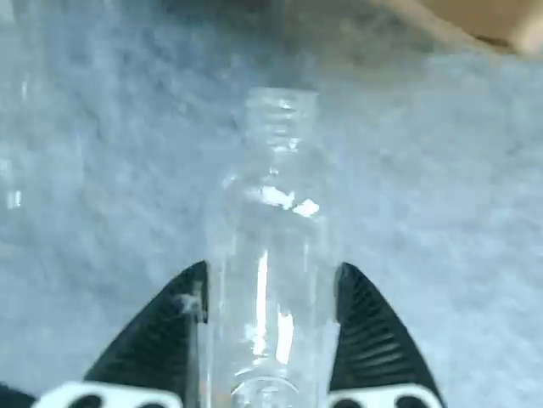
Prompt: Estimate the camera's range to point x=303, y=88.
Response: It's 0.141 m away.

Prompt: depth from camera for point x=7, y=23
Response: 0.132 m or so.

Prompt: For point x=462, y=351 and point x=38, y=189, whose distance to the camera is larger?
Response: I'd go with point x=462, y=351.

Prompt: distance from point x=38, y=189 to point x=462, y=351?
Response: I'd say 0.211 m.

